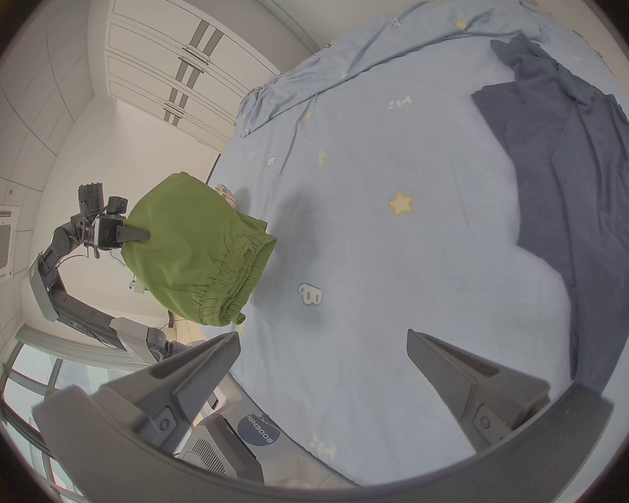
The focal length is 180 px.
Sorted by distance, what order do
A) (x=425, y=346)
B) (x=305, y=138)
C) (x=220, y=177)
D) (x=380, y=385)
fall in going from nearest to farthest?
(x=425, y=346) < (x=380, y=385) < (x=305, y=138) < (x=220, y=177)

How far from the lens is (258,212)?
0.485 metres

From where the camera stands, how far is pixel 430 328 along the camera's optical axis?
0.175 meters

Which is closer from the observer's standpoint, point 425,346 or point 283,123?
point 425,346

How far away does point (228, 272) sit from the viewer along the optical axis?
260mm

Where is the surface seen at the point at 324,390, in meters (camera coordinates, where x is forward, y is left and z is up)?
(0.233, -0.014, -0.210)

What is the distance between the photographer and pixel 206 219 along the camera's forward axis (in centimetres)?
25.6

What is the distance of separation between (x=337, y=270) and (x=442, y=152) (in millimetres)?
242

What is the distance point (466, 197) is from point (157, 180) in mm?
3390

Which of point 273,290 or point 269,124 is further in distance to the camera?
point 269,124

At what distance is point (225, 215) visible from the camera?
276 millimetres

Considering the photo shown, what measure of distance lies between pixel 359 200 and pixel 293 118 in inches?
19.04

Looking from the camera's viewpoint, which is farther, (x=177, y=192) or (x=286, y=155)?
(x=286, y=155)

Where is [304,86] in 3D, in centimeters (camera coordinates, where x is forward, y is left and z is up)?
(52.2, 4.2, 61.0)

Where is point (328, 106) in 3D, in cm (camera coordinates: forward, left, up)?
(42.6, -3.8, 41.2)

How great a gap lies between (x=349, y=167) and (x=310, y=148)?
161 mm

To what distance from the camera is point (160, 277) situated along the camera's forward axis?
8.28 inches

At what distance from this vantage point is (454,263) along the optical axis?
17.5 cm

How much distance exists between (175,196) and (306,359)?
340 mm

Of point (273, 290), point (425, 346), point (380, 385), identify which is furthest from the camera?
point (273, 290)

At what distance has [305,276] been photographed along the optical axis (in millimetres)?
316

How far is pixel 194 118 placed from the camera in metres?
1.402

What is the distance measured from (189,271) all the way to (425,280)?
1.018 feet
